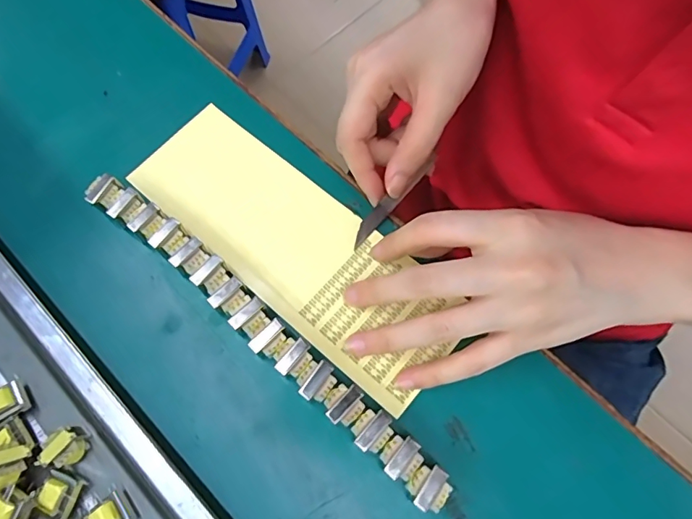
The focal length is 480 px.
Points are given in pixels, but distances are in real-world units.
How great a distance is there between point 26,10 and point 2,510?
1.587 feet

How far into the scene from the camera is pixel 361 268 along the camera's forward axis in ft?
0.91

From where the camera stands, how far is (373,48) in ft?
0.85

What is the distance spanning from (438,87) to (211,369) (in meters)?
0.20

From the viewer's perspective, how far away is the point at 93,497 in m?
0.23

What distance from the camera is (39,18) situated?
470mm

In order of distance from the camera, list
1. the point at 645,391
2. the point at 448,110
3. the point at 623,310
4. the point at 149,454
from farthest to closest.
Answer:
the point at 645,391 > the point at 448,110 > the point at 623,310 > the point at 149,454

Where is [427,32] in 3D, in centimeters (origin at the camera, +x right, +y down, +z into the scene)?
(4.3, -12.3, 26.4)

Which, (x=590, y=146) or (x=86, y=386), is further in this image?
(x=590, y=146)

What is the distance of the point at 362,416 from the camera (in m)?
0.23

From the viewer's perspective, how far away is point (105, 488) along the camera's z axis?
23.3 cm

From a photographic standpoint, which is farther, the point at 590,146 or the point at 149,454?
the point at 590,146

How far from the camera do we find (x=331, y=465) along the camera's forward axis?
0.792 feet

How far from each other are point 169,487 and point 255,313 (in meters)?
0.09

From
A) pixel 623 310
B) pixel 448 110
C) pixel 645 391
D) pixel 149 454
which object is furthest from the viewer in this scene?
pixel 645 391

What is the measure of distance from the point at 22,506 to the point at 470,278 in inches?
9.03

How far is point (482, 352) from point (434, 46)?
16.3cm

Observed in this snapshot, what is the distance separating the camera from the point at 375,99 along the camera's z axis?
0.862 ft

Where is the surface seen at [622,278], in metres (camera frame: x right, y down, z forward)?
(0.130, 0.009, 0.240)

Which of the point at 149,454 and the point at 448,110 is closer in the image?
the point at 149,454

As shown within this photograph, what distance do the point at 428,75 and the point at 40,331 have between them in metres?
0.25

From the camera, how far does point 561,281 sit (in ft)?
0.75

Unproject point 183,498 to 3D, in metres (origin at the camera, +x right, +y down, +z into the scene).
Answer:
(-0.075, 0.110, 0.214)
